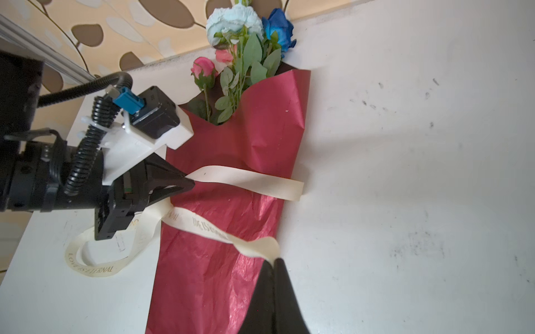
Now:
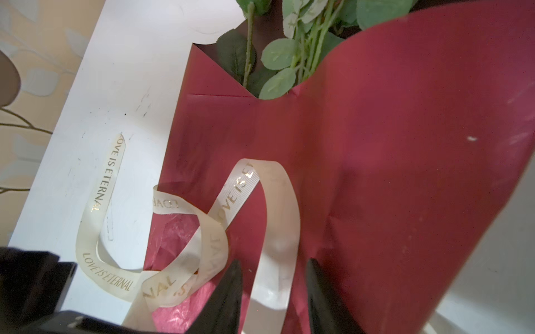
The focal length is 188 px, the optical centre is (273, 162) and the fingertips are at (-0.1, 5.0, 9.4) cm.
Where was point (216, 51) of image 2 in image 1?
[189, 108]
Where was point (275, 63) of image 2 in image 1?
[222, 107]
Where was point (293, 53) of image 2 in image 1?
[229, 101]
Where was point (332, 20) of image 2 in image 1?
[242, 85]
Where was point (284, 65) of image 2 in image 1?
[226, 106]
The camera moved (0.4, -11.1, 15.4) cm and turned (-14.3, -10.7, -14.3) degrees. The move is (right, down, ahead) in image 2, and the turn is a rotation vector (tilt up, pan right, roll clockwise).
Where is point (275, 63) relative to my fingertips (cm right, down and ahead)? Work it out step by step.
In image 1: (222, 107)
Lens distortion: small, but non-square pixels can throw off triangulation
Estimated depth ≈ 16.2 cm
Right of the camera ≈ 0.2 cm
Down from the camera ≈ -8.1 cm
Offset = (right, down, depth) − fingertips = (0.2, -8.1, 16.2) − (-0.1, 5.0, 9.4) = (0.3, -13.1, 6.8) cm
Between the fingers? no
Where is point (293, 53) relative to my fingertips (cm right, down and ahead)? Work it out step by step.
In image 1: (229, 101)
Lens distortion: small
Corrected for the turn = (229, 101) rotated by (14.3, 10.7, 14.3) degrees = (286, 40)
Disparity in y = 40 − 53 = -13 px
Pixels from centre = 40 − 162 = -122 px
Depth = (focal length × move down − pixels from centre × move ahead) / disparity = (188 × (-11.1) − (-122) × 15.4) / (-13) = (-2086.8 − (-1878.8)) / (-13) = -208 / (-13) = 16.0 cm
Right of the camera ≈ 1.8 cm
Down from the camera ≈ -8.8 cm
Offset = (right, down, depth) − fingertips = (1.8, -8.8, 16.0) − (-0.1, 5.0, 9.4) = (1.9, -13.8, 6.6) cm
Between the fingers? no
